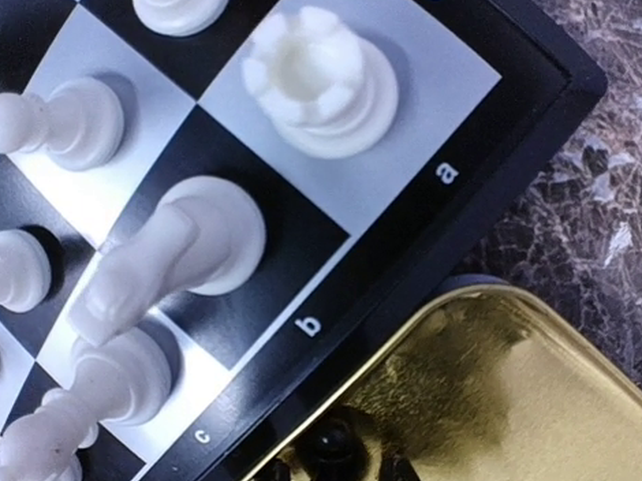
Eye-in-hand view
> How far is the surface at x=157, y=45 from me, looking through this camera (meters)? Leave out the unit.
0.07
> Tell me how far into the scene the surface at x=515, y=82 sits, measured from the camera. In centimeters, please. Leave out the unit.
6
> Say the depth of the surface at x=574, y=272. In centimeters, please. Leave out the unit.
8
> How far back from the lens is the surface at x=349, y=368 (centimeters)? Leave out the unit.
7
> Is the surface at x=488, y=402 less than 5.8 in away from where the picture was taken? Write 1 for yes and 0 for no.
1
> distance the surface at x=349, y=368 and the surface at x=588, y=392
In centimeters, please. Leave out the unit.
5
